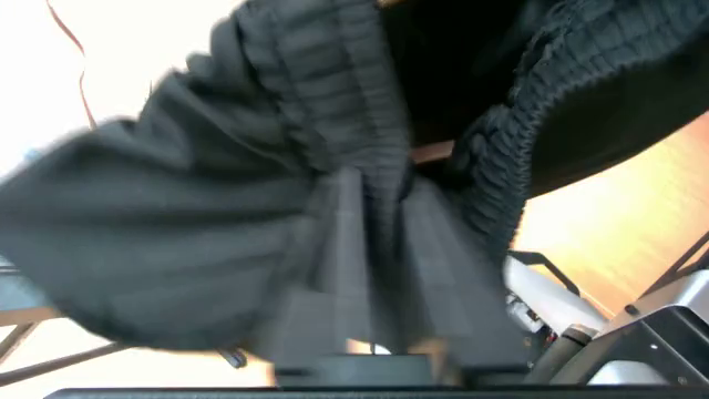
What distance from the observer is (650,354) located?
376 mm

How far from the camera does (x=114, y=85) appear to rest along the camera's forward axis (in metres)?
1.026

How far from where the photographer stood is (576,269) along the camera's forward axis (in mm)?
1204

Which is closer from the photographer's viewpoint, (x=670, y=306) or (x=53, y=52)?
(x=670, y=306)

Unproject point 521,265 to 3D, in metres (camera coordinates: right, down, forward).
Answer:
(0.461, 0.179, 0.966)

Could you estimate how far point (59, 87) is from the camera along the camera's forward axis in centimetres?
91.8

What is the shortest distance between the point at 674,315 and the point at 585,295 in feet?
3.081

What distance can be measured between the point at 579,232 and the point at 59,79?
5.315ft

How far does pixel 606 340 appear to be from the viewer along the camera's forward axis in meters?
0.399

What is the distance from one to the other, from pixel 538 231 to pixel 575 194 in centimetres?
18.8

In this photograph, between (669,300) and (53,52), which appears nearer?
(669,300)

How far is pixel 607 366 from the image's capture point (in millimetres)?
374

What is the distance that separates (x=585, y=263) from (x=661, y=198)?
35.8cm

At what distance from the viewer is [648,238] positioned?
3.951ft

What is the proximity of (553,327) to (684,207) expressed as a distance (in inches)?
29.63

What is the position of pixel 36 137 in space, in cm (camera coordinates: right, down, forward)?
(-84.5, -16.4, 95.6)

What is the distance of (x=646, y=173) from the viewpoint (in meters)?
1.253

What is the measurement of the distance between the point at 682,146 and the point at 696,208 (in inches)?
8.85

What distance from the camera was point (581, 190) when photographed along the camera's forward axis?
125.8 cm

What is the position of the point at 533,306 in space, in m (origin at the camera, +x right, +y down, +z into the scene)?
(0.484, 0.285, 0.945)
